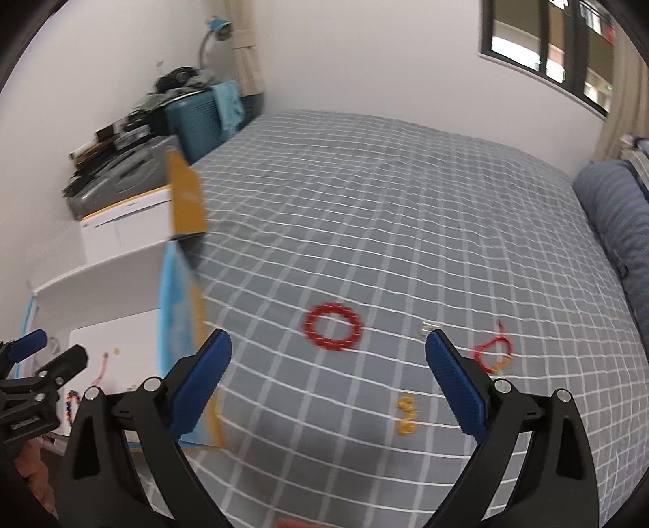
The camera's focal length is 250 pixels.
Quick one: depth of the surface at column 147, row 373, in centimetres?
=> It's roughly 24.8 cm from the lens.
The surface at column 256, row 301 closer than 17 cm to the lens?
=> no
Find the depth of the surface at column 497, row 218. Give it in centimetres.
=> It's 53.2 cm away.
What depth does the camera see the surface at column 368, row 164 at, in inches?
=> Its depth is about 27.8 in.
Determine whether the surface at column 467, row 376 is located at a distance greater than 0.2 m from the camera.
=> no
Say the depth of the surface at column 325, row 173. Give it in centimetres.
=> 66.0 cm from the camera.
